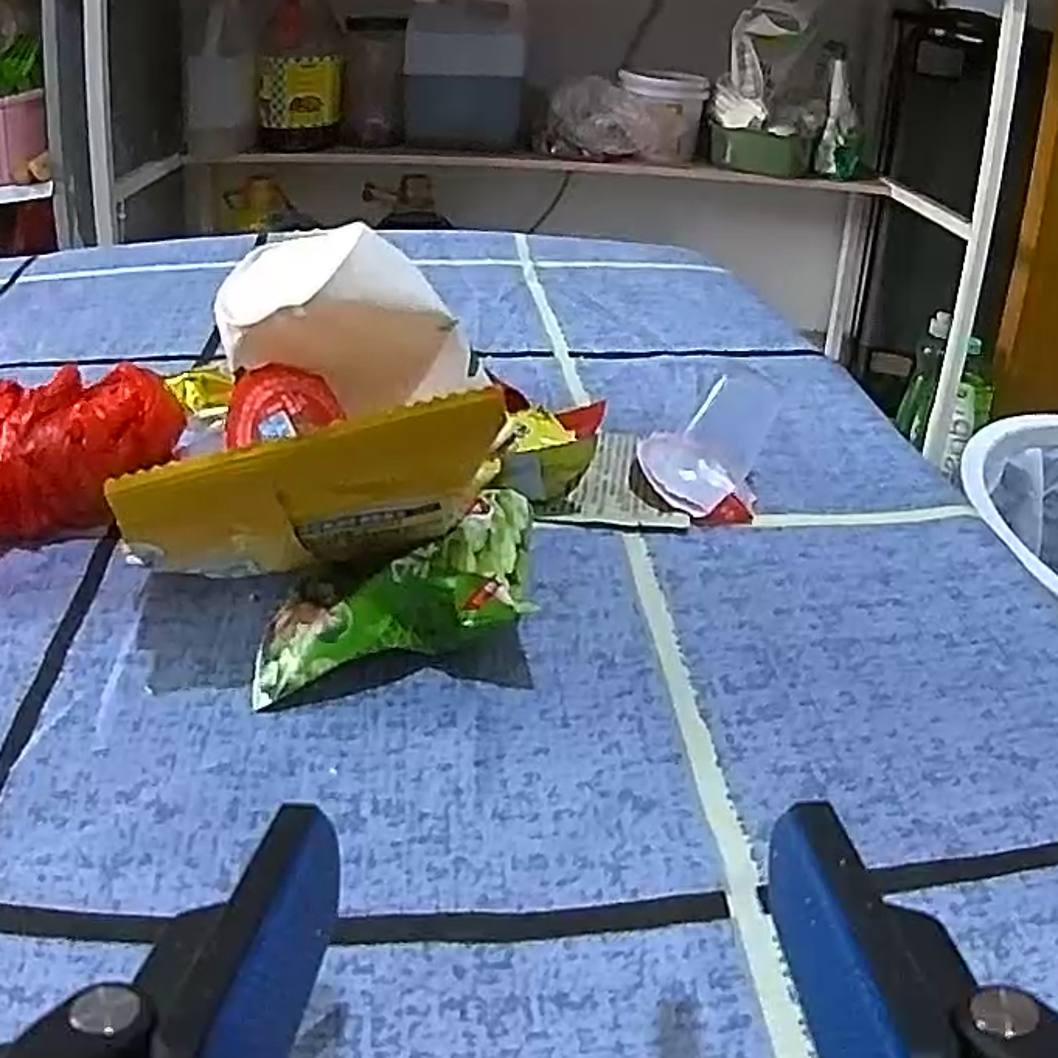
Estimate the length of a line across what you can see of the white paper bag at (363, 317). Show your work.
Real size: about 6.5 cm
Edges: (222, 349), (442, 300)
Size in the image = sqrt((442 - 222)^2 + (349 - 300)^2) = 225 px
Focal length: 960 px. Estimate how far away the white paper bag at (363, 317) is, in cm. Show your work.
Depth = focal length * real size / size in the image = 960 * 6.5 / 225 = 27.7 cm
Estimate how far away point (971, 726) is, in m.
0.236
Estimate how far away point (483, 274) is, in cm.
54.2
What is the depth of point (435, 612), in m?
0.227
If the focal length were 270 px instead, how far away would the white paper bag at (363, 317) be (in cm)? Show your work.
Depth = focal length * real size / size in the image = 270 * 6.5 / 225 = 7.8 cm
